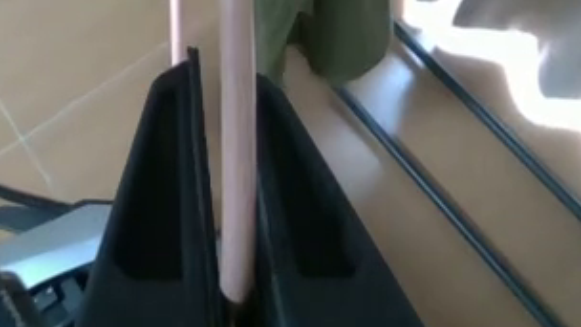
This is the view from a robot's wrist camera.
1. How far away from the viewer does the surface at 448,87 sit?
Approximately 112.9cm.
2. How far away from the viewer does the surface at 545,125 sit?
Approximately 110.5cm.
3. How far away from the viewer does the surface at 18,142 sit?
Approximately 111.7cm.
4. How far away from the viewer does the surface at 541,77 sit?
Approximately 110.5cm.
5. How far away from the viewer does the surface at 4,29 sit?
Approximately 118.9cm.
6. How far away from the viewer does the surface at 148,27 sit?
Approximately 118.0cm.
